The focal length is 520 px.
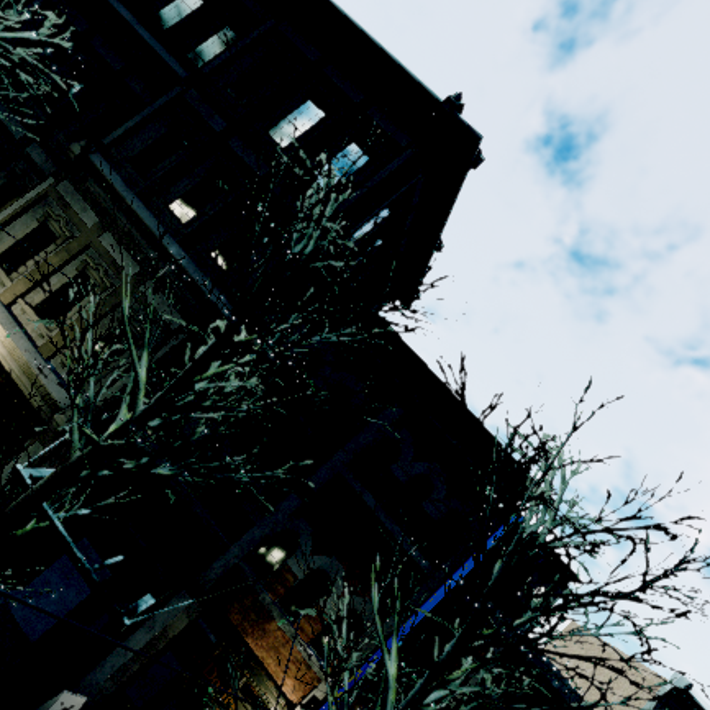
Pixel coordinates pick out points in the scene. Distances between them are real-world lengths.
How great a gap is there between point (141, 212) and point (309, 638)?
964 centimetres

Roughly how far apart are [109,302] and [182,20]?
8.09 meters

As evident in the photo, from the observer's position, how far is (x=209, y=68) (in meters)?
12.6

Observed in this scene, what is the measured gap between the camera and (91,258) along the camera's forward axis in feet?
37.6

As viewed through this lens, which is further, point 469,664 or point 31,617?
point 31,617

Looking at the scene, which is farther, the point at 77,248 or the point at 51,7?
the point at 51,7

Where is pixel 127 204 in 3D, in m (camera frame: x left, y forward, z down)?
(5.21, 11.50, -3.44)

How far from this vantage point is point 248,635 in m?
10.3

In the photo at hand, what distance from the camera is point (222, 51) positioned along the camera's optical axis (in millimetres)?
12712

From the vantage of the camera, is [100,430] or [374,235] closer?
[100,430]

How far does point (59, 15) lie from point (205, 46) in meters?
3.98

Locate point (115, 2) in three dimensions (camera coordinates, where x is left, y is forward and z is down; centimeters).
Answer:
(632, 1313, -925)

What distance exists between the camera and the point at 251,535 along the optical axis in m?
10.5

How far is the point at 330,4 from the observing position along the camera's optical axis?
40.7 ft

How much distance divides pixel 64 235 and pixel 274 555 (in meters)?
8.52

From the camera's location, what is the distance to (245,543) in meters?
10.5

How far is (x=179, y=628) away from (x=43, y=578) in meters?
4.48

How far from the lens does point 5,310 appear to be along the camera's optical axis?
1096 cm

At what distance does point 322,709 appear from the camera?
30.5 ft

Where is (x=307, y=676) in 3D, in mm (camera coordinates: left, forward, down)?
(969, 10162, 6120)

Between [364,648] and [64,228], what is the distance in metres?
11.0

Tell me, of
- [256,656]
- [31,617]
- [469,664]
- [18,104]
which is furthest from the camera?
[18,104]

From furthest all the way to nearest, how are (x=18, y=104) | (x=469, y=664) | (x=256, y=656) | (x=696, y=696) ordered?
1. (x=696, y=696)
2. (x=18, y=104)
3. (x=256, y=656)
4. (x=469, y=664)
